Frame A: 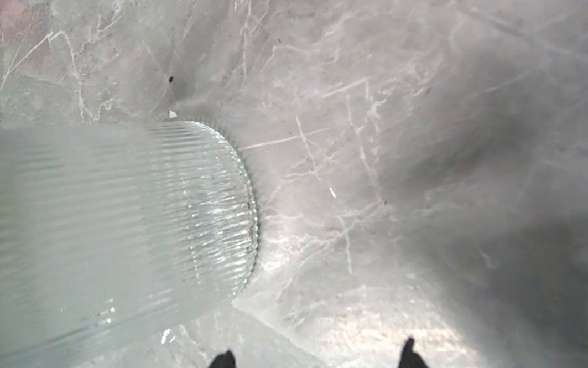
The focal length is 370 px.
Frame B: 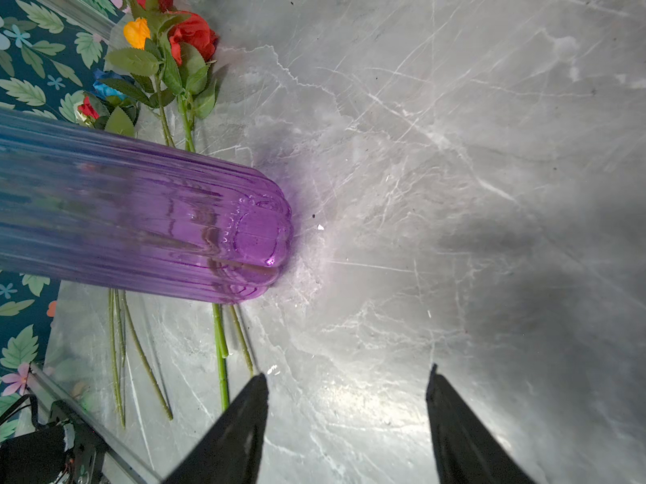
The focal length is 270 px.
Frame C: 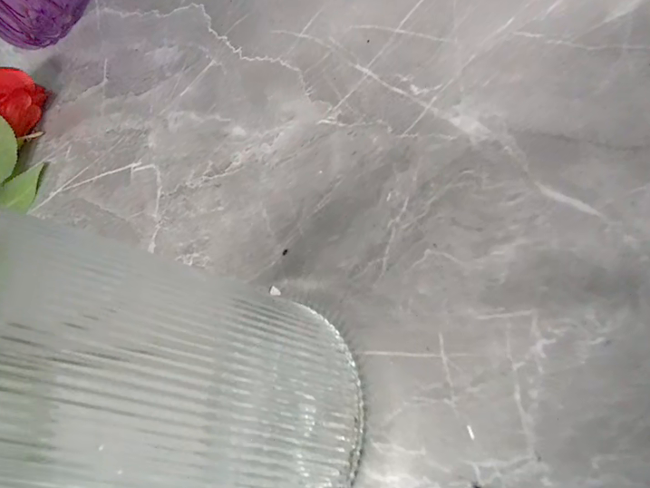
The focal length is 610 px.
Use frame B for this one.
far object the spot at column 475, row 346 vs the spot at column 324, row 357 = The spot at column 324, row 357.
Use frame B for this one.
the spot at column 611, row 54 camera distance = 4.7 in.
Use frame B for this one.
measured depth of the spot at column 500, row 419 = 5.1 in.
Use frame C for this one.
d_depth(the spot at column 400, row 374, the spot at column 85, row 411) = 2.8 in.
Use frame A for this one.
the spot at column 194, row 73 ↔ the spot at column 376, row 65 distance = 3.7 in.
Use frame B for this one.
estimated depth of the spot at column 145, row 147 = 6.8 in.
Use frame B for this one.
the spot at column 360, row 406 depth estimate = 6.9 in.
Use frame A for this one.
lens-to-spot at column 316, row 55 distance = 5.4 in.
